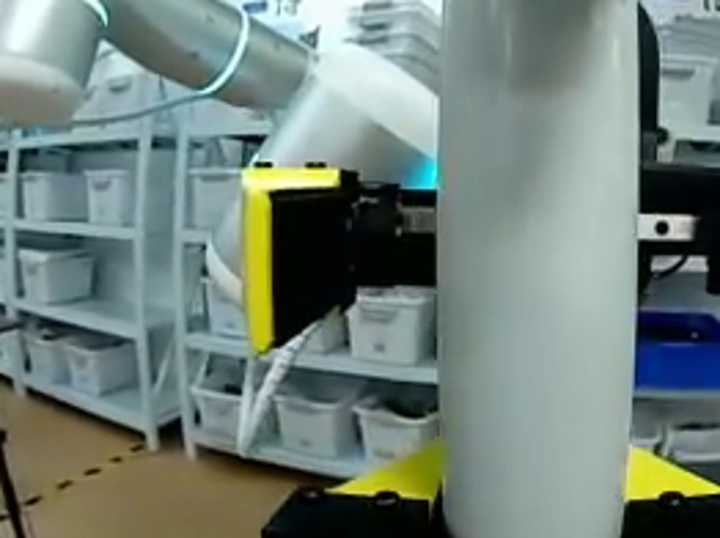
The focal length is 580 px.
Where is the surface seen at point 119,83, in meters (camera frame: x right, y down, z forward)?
(-1.150, -0.794, 2.413)

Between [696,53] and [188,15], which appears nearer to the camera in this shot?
[188,15]

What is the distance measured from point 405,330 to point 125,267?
6.341 feet

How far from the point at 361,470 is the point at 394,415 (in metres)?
0.268

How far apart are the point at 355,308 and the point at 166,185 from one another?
4.266ft

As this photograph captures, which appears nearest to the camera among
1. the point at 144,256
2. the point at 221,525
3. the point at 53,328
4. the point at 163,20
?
the point at 163,20

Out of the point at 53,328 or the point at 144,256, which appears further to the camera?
the point at 53,328

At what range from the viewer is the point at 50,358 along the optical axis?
2.832 meters

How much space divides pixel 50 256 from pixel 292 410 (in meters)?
1.612

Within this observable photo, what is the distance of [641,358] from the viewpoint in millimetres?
1592

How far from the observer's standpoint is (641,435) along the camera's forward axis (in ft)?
5.937

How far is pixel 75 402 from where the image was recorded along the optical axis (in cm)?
269.9

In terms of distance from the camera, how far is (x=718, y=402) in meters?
1.882

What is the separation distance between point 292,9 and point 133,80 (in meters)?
0.852

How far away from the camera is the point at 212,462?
2358 millimetres

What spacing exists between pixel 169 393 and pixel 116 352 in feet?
1.318

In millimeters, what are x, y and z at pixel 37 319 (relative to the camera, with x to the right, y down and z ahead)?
(-2055, 333, 3212)

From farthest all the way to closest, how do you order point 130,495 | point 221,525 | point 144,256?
point 144,256, point 130,495, point 221,525

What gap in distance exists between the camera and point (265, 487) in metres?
2.155

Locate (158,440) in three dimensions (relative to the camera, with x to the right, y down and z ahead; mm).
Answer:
(-971, 774, 2497)

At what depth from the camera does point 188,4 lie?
0.533 metres

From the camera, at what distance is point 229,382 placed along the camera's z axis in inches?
102.38

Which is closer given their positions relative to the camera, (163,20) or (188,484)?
(163,20)
